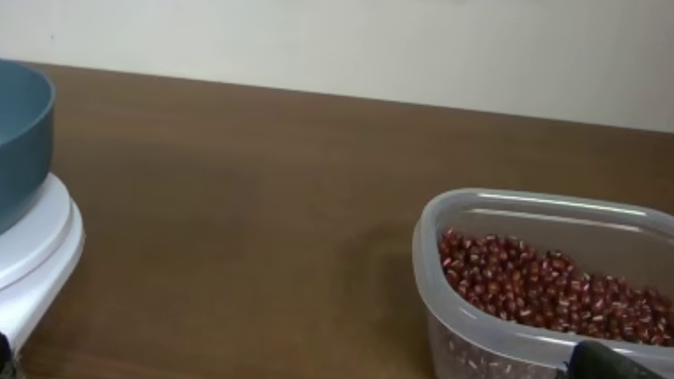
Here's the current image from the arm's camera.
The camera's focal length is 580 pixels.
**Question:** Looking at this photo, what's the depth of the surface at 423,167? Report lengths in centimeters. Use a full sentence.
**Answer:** Looking through the camera, the surface at 423,167 is about 51.0 centimeters away.

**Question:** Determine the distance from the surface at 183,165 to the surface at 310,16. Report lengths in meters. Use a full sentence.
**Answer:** As the crow flies, the surface at 183,165 to the surface at 310,16 is 0.218 meters.

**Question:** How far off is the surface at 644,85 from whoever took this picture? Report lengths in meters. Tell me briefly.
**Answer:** The depth of the surface at 644,85 is 0.602 meters.

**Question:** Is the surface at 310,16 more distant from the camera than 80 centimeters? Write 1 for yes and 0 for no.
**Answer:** 0

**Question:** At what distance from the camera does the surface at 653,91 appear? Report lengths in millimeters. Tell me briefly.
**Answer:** The surface at 653,91 sits 604 millimeters from the camera.

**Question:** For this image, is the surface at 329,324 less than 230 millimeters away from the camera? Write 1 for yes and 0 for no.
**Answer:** 0

